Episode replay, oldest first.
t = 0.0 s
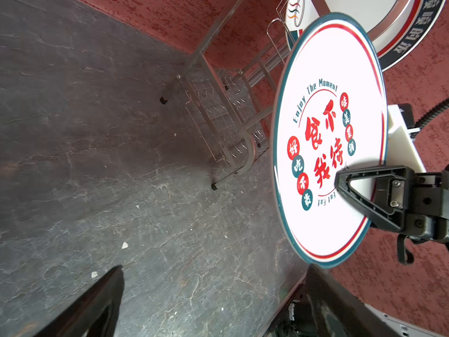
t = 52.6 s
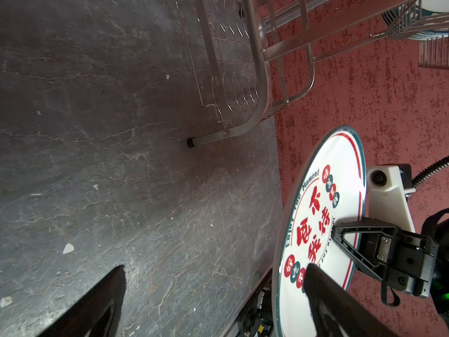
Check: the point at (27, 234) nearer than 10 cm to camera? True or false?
false
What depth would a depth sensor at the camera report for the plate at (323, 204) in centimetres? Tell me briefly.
Close to 19.9 cm.
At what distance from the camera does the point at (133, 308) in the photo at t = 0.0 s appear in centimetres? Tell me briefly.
26.1 cm from the camera.
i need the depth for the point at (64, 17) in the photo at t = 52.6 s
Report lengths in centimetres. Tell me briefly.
Close to 18.3 cm.
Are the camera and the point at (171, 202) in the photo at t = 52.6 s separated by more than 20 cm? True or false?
true
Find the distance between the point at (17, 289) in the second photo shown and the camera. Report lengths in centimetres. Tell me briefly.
It's 14.7 cm away.
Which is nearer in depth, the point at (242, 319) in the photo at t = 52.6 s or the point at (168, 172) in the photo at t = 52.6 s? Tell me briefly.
The closer one is the point at (168, 172) in the photo at t = 52.6 s.
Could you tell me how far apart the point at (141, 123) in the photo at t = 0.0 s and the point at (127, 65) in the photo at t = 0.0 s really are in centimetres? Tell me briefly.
Looks like 13.8 cm.
